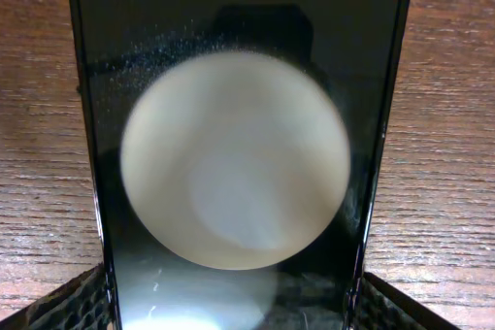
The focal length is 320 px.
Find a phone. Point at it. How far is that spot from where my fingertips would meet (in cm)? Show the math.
Where the fingertips would meet: pixel (235, 287), depth ≈ 9.5 cm
Phone: pixel (191, 305), depth ≈ 9.7 cm
Ahead = object depth − fingertip depth = 9.7 − 9.5 = 0.2 cm
Right of the fingertips ≈ -1.3 cm
Down from the fingertips ≈ 0.6 cm
Total distance = √(ahead² + right² + down²) = √(0.2² + (-1.3)² + 0.6²) = 1.4 cm
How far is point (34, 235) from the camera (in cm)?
9.3
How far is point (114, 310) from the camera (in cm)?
9.4
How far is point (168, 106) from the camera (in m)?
0.08
